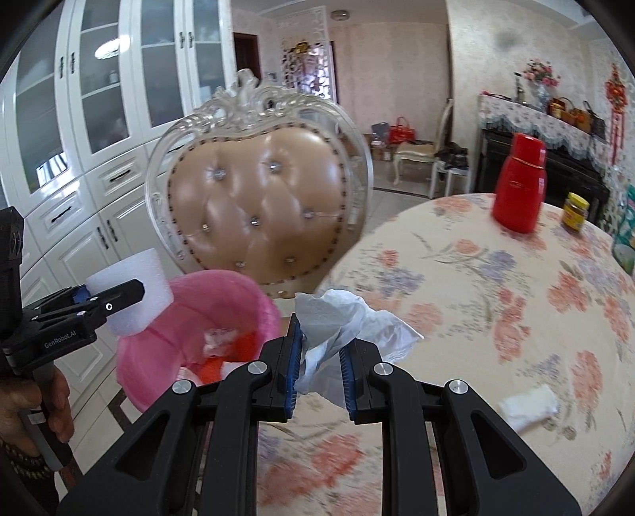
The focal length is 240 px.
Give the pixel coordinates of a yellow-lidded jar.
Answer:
(576, 212)

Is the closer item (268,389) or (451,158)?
(268,389)

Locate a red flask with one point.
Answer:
[520,191]

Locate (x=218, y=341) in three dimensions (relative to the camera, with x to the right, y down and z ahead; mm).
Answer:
(-178, 139, 391)

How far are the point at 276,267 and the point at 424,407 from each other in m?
0.563

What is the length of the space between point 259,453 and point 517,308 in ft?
1.322

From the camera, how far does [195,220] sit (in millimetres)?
519

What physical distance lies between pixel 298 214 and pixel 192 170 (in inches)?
10.51

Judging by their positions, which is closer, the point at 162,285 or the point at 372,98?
the point at 162,285

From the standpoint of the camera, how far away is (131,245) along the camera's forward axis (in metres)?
1.033

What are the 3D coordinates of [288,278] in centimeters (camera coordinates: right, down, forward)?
(-8.1, 4.4, 64.7)

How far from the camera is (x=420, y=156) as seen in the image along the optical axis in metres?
2.325

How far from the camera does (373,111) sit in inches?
131.42

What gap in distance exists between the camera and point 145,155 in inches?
38.17

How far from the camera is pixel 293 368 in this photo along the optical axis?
80 mm

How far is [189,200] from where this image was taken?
19.46 inches

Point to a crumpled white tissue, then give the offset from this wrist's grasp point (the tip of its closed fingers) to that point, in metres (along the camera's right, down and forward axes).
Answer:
[341, 322], offset (0.009, -0.011, -0.025)

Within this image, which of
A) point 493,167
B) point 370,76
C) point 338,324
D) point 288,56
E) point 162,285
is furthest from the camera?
point 370,76

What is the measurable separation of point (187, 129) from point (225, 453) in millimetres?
610

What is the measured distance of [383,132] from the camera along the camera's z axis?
3382mm
